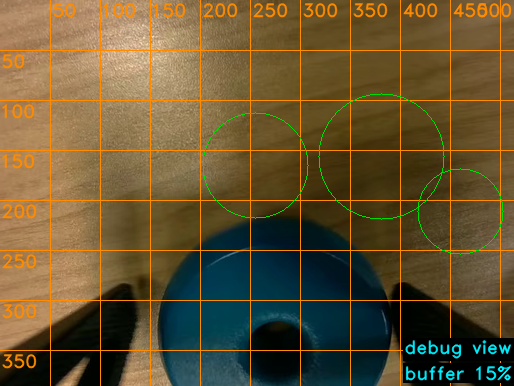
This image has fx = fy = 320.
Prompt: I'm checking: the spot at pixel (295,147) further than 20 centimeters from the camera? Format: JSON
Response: {"result": false}

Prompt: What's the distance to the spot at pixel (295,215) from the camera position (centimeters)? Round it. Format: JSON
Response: {"result_cm": 9}

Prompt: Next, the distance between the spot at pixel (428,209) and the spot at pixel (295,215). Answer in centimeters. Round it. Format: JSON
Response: {"result_cm": 4}

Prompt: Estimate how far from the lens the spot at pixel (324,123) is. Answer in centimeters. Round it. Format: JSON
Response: {"result_cm": 9}

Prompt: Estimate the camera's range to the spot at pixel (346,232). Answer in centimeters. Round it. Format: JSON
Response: {"result_cm": 10}

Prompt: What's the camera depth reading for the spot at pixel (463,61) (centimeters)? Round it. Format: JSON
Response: {"result_cm": 9}

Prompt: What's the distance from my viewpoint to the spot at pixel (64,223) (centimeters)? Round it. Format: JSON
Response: {"result_cm": 9}

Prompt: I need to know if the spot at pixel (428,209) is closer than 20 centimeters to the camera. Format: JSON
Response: {"result": true}

